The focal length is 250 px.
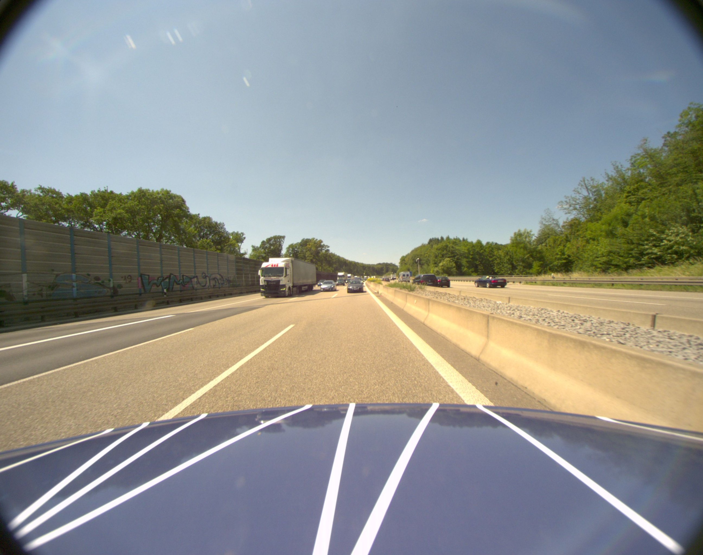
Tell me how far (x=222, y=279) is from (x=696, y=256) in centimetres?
4400

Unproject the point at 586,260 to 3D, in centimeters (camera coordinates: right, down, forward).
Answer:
(3010, -262, 3177)

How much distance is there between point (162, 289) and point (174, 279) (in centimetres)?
158

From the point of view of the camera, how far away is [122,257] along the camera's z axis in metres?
16.5

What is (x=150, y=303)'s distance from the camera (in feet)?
54.8

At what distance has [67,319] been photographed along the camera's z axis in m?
12.8

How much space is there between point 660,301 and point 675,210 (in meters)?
19.0

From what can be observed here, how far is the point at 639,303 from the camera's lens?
36.7 ft

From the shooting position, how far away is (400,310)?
38.8 ft

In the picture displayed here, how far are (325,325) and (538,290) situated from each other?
19.6 m

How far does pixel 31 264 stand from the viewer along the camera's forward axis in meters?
11.9

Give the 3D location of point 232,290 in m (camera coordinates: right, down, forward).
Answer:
(-14.73, 1.23, 30.24)

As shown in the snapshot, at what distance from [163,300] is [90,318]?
4.89 m

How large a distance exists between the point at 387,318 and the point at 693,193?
1230 inches

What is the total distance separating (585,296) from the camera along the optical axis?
48.4 ft

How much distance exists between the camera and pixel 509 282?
2278 cm

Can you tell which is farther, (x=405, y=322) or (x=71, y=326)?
(x=71, y=326)

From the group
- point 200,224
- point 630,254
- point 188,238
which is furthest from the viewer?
point 200,224

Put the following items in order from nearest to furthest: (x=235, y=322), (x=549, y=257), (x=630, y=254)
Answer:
(x=235, y=322) < (x=630, y=254) < (x=549, y=257)

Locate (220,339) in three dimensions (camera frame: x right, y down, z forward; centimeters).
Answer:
(-393, 176, 730)

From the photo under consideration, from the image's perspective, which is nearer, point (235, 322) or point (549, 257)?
point (235, 322)

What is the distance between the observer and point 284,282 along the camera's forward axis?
2339cm

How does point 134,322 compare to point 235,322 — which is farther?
point 134,322
